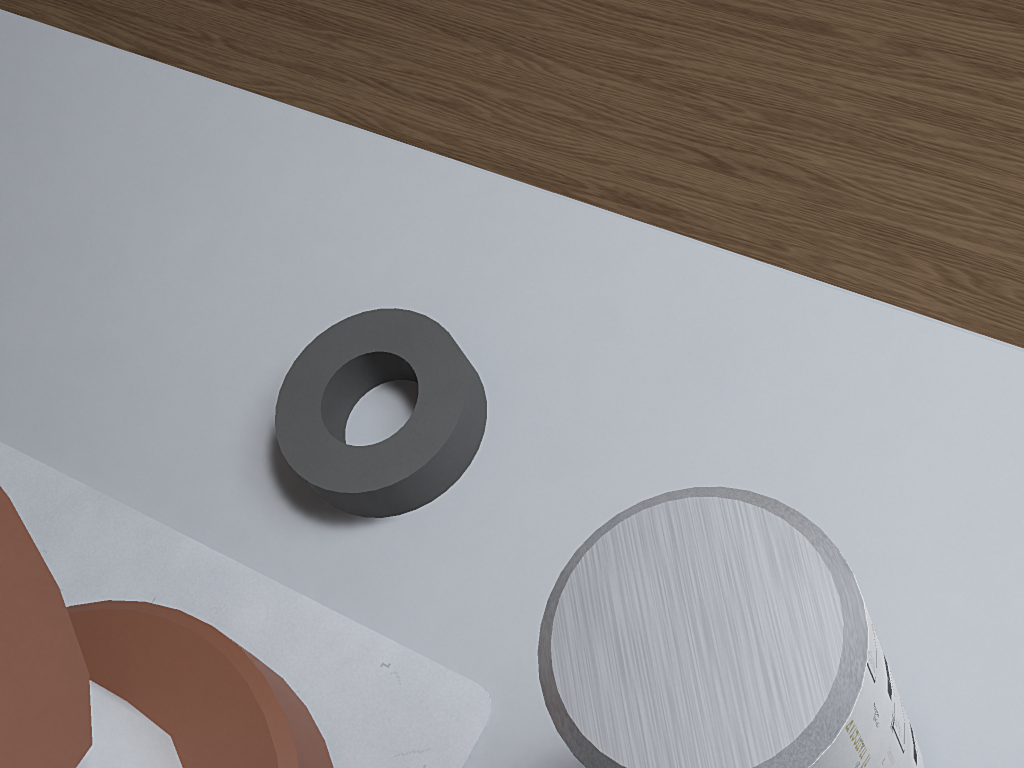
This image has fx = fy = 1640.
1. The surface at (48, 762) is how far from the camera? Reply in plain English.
The surface at (48, 762) is at a depth of 31.7 centimetres.
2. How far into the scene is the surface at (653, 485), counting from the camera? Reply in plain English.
Measured from the camera, the surface at (653, 485) is 47.3 centimetres away.
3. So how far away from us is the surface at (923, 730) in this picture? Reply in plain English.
The surface at (923, 730) sits 41.7 centimetres from the camera.
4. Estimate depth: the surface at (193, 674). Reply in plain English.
Looking through the camera, the surface at (193, 674) is about 44.9 centimetres away.
